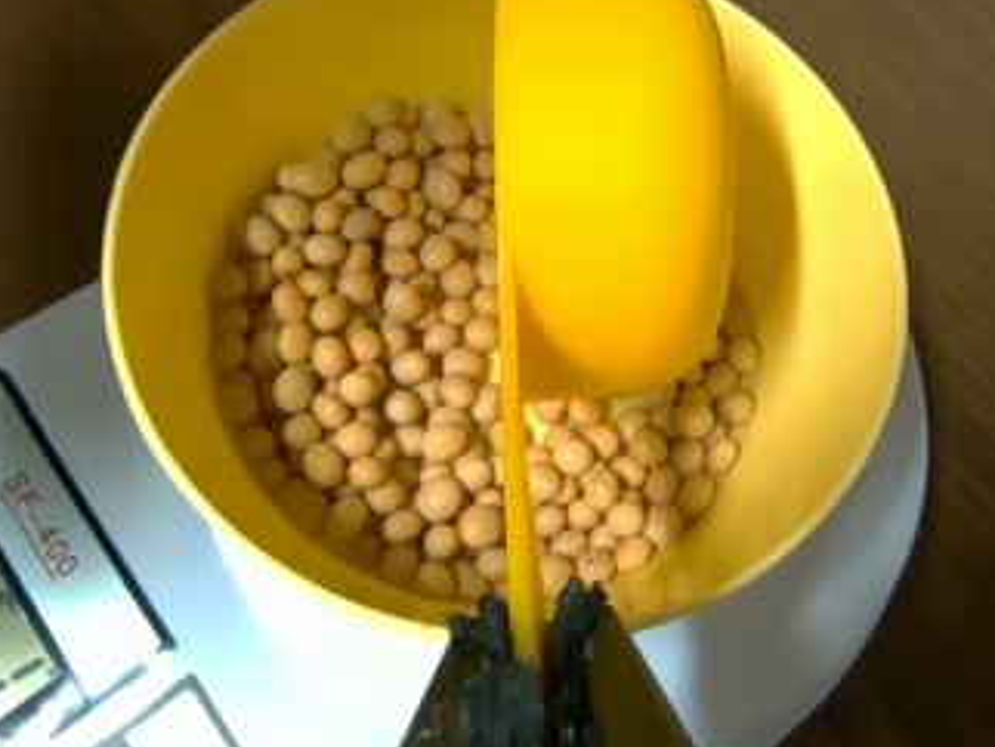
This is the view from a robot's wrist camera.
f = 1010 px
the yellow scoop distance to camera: 0.119m.
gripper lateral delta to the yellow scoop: 0.012m right.
